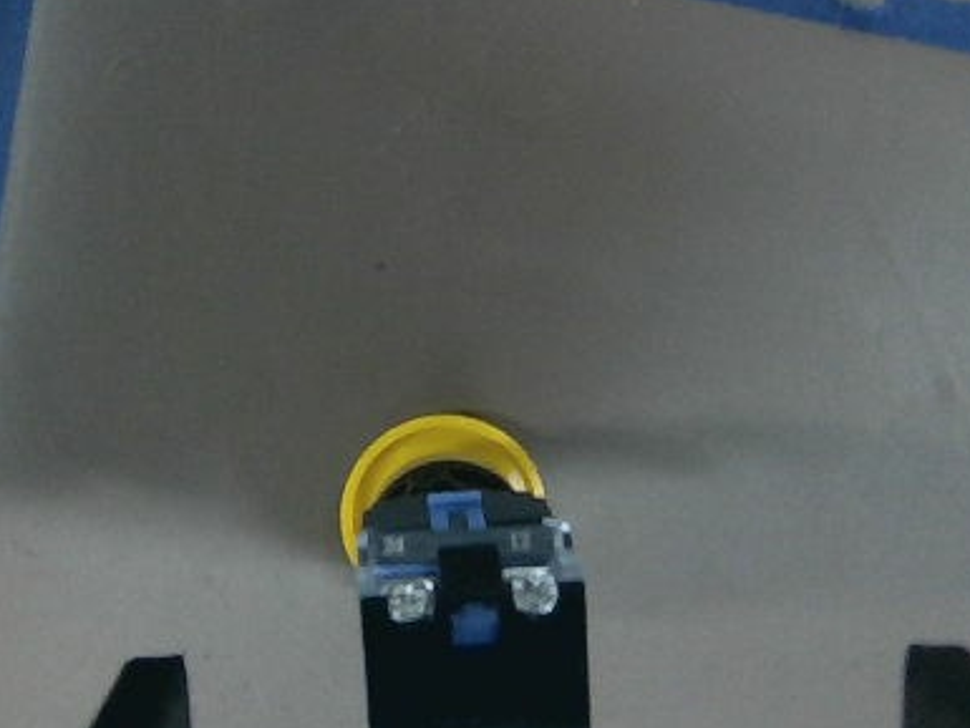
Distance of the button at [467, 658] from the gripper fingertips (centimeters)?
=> 1.3
